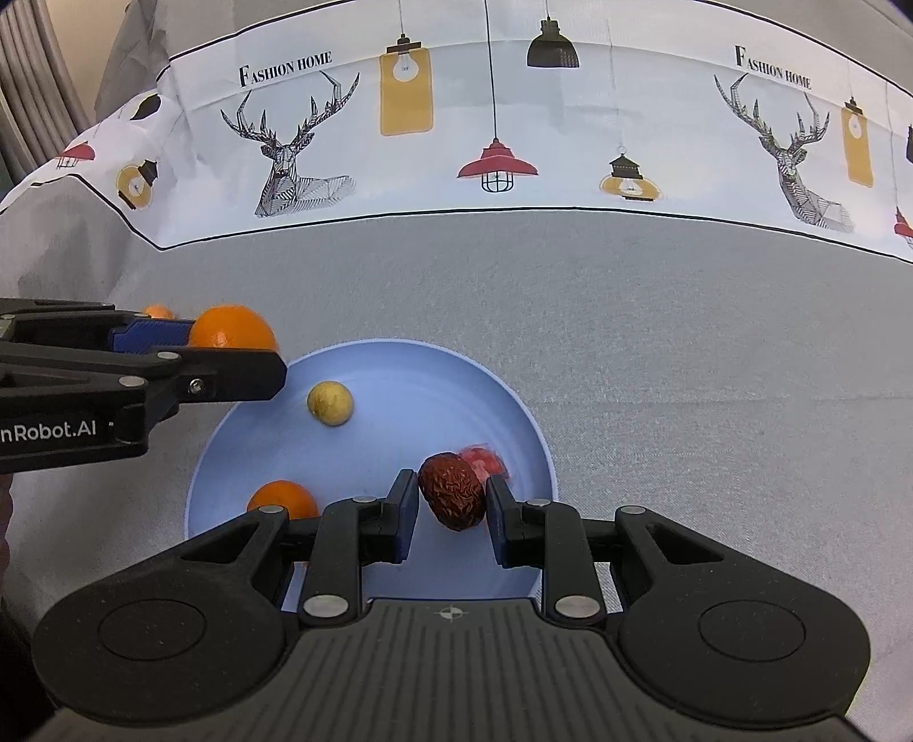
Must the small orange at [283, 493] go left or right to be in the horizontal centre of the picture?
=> right
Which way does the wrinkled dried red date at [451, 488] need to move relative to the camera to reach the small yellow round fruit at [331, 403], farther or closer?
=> farther
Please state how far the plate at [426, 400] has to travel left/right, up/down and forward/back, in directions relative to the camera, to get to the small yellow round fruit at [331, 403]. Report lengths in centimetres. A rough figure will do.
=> 5 to the left; 0 down; 1 back
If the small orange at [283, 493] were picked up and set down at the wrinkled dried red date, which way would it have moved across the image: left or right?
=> right
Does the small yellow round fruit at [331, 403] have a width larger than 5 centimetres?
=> No.
